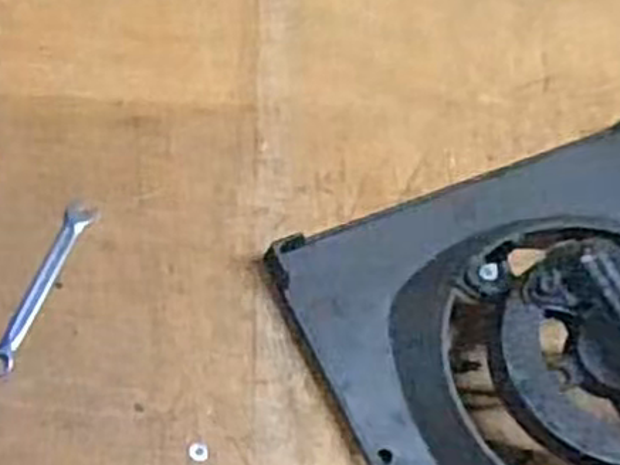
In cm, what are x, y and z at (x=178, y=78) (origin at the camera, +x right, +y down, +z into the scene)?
(-9.9, -11.4, 69.6)

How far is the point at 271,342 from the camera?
624mm

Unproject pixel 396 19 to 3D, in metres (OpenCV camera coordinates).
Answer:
(0.059, -0.161, 0.760)

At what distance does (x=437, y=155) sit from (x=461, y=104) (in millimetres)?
49

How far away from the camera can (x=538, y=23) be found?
30.75 inches

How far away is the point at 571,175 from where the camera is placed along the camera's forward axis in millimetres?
705

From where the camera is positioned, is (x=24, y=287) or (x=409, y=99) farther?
(x=409, y=99)

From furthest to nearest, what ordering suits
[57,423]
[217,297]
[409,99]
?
[409,99]
[217,297]
[57,423]

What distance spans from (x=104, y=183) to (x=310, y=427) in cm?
21.6

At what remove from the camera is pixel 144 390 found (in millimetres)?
591

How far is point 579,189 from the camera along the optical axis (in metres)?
0.700

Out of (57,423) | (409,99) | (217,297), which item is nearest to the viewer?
(57,423)

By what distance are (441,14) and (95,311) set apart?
36.0 centimetres

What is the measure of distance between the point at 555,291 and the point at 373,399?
12.2 centimetres

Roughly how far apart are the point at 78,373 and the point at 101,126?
7.28 inches

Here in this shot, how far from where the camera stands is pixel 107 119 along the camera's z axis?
2.191ft

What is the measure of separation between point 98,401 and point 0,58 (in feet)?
0.880

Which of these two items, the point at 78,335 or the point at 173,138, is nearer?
the point at 78,335

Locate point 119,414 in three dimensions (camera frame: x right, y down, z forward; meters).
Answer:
(-0.120, 0.116, 0.580)

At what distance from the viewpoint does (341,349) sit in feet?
2.013

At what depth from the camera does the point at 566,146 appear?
715 millimetres

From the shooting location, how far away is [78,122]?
66.1 cm
